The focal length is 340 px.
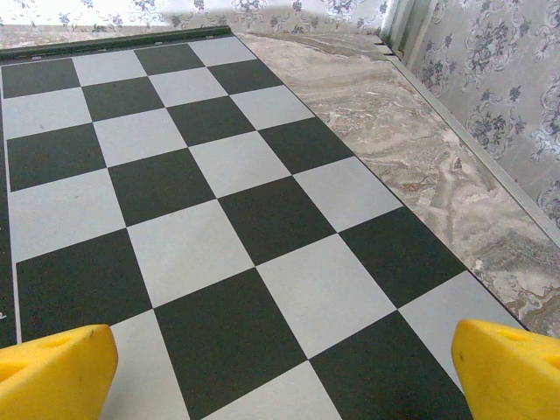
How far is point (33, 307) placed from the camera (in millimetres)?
115

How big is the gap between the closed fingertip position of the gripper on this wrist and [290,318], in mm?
28

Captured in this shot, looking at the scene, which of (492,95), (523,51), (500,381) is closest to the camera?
(500,381)

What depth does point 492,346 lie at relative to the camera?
0.257 feet

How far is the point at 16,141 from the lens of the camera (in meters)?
0.167

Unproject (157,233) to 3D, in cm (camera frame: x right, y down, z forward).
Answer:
(-5.1, 0.9, 14.0)

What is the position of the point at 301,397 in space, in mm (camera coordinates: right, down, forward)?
(6, 58, 105)

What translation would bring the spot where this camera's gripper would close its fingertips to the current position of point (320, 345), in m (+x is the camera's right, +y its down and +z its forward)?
(0.012, 0.011, 0.023)

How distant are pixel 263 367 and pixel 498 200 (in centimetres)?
20.9

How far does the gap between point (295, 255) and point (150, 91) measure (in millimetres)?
143

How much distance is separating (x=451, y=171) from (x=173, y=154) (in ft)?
0.647

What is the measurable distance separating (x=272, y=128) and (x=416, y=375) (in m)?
0.140

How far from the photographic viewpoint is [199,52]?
0.816ft

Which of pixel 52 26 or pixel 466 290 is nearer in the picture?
pixel 466 290

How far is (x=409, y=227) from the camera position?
0.155 m

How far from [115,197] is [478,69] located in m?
0.378

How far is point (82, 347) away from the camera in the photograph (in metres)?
0.081

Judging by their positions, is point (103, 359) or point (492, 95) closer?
point (103, 359)

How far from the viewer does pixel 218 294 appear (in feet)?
0.409

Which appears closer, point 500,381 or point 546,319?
point 500,381

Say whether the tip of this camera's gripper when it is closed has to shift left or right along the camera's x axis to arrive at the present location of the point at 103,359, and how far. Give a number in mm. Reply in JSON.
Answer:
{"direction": "left", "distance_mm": 48}

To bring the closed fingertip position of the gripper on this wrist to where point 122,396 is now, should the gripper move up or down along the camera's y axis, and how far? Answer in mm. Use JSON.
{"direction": "down", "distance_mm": 20}

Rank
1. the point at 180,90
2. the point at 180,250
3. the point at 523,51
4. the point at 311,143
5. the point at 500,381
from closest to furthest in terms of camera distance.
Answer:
the point at 500,381
the point at 180,250
the point at 311,143
the point at 180,90
the point at 523,51

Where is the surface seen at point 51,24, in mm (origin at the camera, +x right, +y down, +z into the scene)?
(-246, -199, 361)

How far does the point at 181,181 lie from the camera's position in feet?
0.526

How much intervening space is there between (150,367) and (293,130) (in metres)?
0.138

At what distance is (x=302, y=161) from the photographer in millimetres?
178
